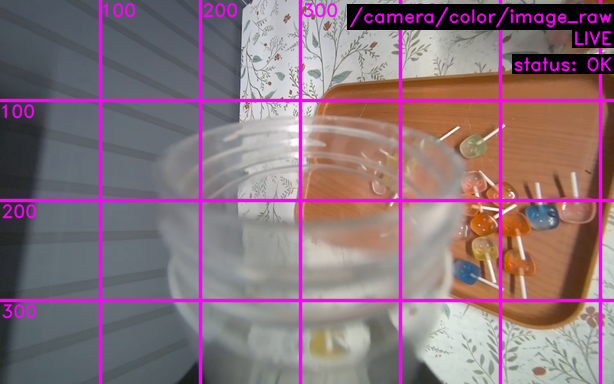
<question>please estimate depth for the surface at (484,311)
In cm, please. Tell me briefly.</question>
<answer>Estimated at 22.0 cm.</answer>
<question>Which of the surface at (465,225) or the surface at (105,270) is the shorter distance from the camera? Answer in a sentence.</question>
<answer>It looks like the surface at (465,225) is nearer.</answer>
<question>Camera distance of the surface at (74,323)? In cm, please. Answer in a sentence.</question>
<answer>It's roughly 26.1 cm from the lens.</answer>
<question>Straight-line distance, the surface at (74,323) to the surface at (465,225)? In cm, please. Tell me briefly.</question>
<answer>Straight line: 46.9 cm.</answer>
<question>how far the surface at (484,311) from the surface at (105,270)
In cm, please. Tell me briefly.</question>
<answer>About 45.8 cm, straight-line.</answer>
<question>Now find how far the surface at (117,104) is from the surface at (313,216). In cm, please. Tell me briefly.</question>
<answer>Approximately 32.7 cm.</answer>
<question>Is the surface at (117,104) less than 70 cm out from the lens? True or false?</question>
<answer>true</answer>
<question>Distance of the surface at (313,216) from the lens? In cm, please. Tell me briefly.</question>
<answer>Roughly 34.4 cm.</answer>
